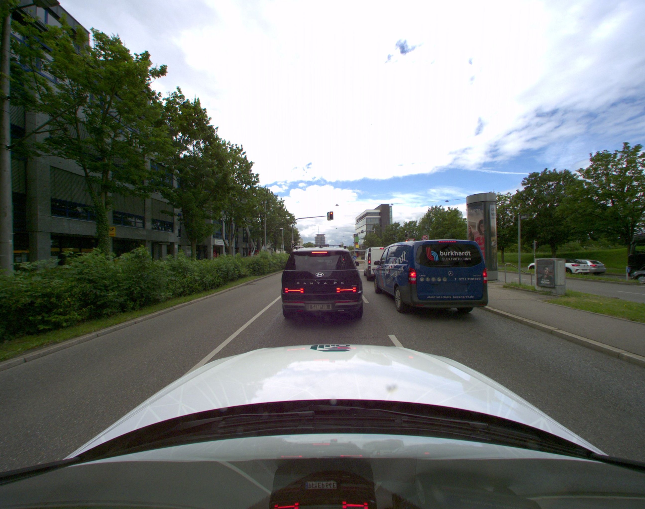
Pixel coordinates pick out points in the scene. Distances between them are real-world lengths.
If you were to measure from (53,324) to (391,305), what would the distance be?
7769 millimetres

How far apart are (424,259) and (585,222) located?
3255 centimetres

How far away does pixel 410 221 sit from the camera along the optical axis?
59.7 m

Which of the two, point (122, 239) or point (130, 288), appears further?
point (122, 239)

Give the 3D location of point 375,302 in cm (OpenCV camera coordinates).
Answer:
(154, 154, 760)

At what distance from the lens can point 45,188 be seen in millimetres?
13181

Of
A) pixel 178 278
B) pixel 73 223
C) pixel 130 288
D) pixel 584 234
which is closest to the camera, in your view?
pixel 130 288

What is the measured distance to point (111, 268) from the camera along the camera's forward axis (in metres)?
6.34

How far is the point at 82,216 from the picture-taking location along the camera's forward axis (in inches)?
597

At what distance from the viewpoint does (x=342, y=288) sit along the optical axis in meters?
5.05

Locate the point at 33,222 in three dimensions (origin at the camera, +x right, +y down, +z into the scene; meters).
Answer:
(-15.67, -1.63, 12.90)

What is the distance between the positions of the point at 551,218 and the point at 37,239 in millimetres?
47717

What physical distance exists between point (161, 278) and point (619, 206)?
39143 mm

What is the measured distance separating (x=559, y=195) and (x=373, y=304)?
36835mm

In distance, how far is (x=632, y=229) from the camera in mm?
21963

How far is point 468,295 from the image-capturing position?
549 centimetres

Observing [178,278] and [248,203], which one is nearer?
[178,278]

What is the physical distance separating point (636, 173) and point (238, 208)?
131ft

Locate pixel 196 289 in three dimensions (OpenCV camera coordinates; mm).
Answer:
(-5465, 1521, 10125)

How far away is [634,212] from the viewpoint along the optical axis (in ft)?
65.1

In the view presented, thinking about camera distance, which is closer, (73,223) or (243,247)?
(73,223)

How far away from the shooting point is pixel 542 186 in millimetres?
31872

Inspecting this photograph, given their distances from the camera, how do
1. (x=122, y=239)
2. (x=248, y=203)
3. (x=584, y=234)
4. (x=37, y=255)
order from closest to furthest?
(x=37, y=255) < (x=122, y=239) < (x=248, y=203) < (x=584, y=234)
